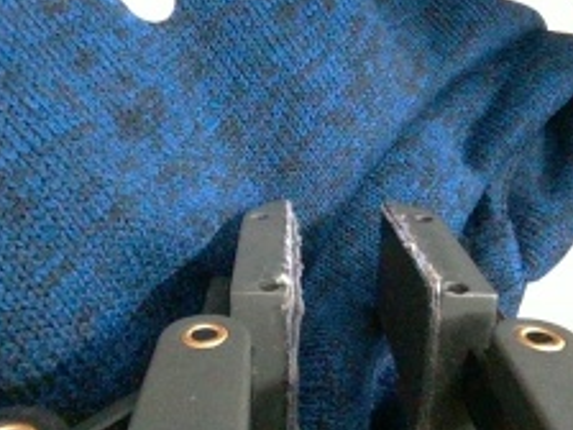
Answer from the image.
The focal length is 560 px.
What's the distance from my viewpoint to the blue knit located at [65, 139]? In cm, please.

Approximately 8.6 cm.

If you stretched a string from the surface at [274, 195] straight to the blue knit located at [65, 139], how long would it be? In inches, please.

Straight line: 1.9 in.

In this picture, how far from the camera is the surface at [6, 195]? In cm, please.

7.9 cm.

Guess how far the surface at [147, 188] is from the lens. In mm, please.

Estimated at 94 mm.

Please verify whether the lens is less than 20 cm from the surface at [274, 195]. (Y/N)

Y

